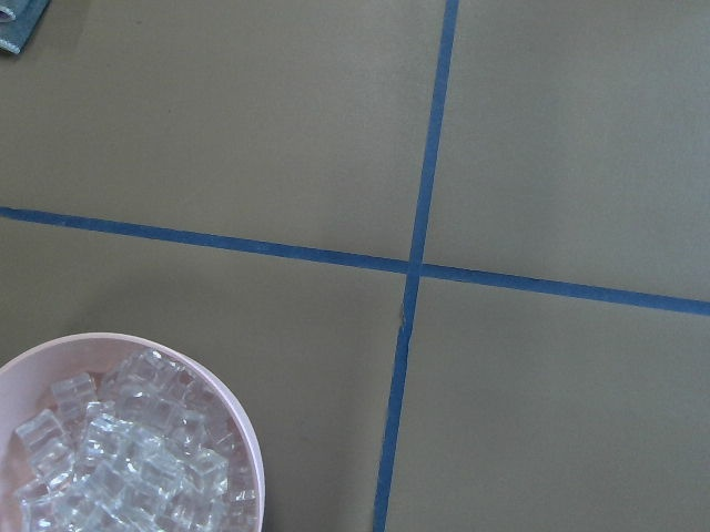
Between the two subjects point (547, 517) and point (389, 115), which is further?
point (389, 115)

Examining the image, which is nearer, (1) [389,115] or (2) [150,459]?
(2) [150,459]

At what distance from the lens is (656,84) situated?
0.400 metres

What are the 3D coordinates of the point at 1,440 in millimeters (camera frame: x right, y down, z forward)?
(-237, 118, 342)

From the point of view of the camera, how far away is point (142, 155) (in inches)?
16.79

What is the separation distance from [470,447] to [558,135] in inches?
9.75

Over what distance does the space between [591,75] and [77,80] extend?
42.8 centimetres

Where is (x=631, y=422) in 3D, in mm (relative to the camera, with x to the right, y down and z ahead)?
(199, 115, 370)

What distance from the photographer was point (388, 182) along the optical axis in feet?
1.335

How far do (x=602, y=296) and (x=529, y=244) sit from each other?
2.58 inches

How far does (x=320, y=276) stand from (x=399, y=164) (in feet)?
0.359

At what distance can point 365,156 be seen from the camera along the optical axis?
0.411 meters

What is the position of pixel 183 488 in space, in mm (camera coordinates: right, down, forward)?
(-111, 143, 328)

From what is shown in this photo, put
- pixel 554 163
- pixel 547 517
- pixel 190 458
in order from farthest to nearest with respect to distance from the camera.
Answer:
pixel 554 163
pixel 547 517
pixel 190 458

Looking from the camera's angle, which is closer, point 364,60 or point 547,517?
point 547,517

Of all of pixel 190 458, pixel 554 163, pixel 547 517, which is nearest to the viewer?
pixel 190 458

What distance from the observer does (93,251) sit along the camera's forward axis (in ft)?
1.376

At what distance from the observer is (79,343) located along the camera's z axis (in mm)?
314

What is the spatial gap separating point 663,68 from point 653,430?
277mm

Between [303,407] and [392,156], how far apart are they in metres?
0.207

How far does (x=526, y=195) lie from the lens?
0.397 m

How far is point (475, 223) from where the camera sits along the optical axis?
0.397 m

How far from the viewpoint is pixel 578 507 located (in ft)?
1.200
